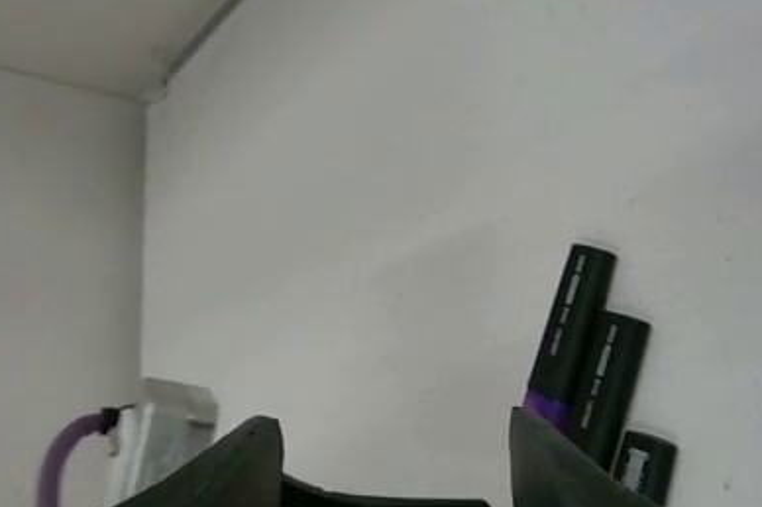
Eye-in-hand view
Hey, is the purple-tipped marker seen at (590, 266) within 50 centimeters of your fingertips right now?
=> yep
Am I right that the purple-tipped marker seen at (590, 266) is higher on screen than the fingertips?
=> yep
